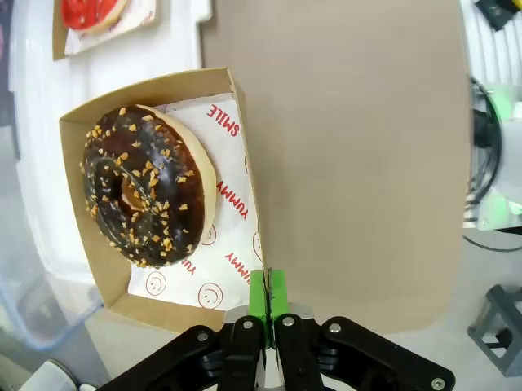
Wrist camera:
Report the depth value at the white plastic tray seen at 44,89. 0.293 m
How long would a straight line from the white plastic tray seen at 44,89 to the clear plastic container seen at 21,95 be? 0.047 m
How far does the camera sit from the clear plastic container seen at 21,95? 0.292 m
